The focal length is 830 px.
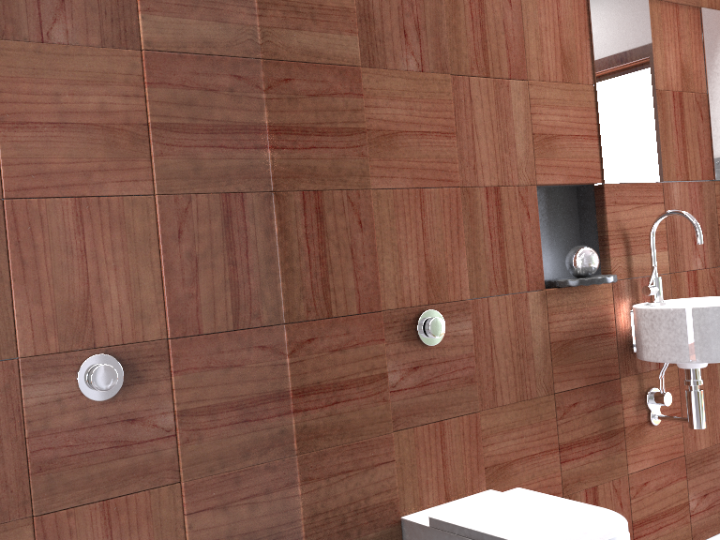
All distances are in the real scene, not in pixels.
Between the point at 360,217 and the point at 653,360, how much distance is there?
0.71 metres

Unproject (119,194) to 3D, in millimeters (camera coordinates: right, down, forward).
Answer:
(-515, -162, 1770)

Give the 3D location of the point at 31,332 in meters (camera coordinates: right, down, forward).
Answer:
(-0.66, 0.13, 1.65)

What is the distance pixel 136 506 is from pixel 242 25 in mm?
1117

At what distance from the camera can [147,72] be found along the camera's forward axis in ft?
5.95

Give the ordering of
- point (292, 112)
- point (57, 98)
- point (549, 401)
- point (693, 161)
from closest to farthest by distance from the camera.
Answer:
point (693, 161)
point (549, 401)
point (57, 98)
point (292, 112)

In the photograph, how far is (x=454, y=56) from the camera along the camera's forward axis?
57.0 inches

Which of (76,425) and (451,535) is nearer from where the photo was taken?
(451,535)

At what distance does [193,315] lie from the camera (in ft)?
6.07

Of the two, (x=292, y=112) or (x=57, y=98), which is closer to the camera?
(x=57, y=98)

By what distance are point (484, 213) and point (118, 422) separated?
35.3 inches

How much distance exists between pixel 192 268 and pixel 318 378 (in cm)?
38

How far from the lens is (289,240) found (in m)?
1.94

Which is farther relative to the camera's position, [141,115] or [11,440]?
[141,115]

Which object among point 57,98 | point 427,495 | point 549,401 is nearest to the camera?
point 549,401

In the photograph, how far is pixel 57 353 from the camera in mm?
1679

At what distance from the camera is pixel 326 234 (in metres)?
1.81

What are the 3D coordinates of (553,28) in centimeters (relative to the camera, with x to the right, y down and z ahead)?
(29, -37, 127)

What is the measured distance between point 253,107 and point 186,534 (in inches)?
38.9

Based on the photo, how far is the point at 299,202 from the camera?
1.89 metres

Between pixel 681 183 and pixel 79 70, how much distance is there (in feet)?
4.02

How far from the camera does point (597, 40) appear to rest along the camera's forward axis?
3.96 feet

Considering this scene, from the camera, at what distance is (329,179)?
179cm
